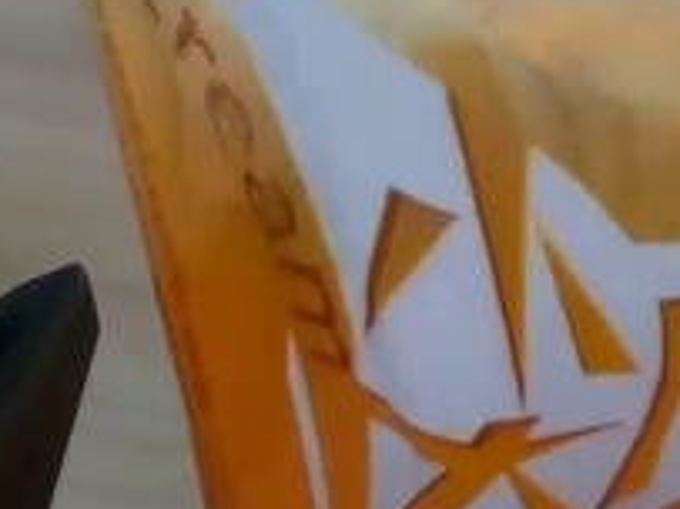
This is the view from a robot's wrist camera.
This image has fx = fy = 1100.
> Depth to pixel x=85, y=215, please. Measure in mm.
about 289 millimeters
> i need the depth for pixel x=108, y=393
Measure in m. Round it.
about 0.24 meters
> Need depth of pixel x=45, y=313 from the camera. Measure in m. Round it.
about 0.11 meters
